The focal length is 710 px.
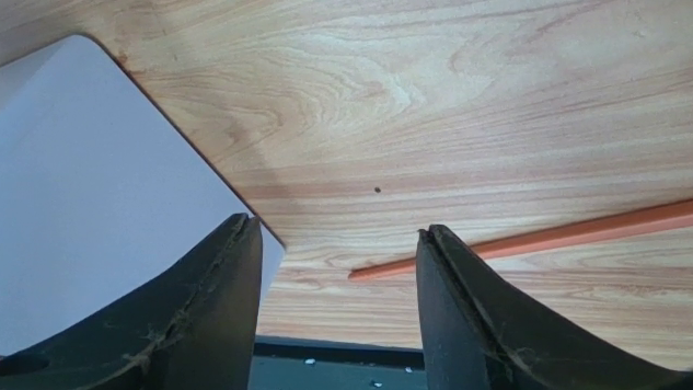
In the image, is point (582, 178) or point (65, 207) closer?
point (582, 178)

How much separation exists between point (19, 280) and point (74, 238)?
0.026m

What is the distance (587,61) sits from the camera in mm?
198

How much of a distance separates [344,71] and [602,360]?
0.174 meters

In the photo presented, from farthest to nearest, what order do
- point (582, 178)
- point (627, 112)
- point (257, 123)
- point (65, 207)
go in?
point (257, 123), point (65, 207), point (582, 178), point (627, 112)

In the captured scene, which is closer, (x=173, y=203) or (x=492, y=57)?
(x=492, y=57)

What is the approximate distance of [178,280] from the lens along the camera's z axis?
4.10 inches

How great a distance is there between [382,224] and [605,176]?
0.326ft

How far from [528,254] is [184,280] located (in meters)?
0.200

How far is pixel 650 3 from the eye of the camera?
176 millimetres

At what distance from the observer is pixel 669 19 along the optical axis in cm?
17.8

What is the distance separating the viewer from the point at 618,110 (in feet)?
0.679

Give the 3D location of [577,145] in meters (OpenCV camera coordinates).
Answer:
(0.073, -0.016, 0.224)

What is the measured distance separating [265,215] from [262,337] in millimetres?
146

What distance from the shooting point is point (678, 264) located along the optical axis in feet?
0.823

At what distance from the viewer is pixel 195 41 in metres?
0.252

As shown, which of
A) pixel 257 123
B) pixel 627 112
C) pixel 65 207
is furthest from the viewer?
pixel 257 123

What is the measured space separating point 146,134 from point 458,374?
0.221 metres

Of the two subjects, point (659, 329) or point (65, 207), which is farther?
point (659, 329)

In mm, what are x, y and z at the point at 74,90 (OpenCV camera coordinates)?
(-103, -40, 264)

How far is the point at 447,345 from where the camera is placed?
0.341ft

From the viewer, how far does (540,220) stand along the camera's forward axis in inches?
10.21

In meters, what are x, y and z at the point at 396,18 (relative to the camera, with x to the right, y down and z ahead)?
(0.015, -0.053, 0.210)
